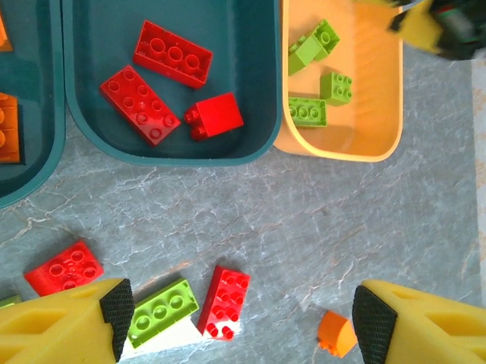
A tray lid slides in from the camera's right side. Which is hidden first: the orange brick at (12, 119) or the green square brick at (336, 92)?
The green square brick.

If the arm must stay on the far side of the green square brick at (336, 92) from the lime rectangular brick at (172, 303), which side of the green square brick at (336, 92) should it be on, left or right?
Right.

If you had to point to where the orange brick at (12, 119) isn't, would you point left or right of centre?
Right.

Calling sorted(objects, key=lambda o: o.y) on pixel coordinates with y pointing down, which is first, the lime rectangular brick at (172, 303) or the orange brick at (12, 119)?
The orange brick.

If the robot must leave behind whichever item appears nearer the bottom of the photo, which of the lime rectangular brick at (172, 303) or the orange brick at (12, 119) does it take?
The orange brick.

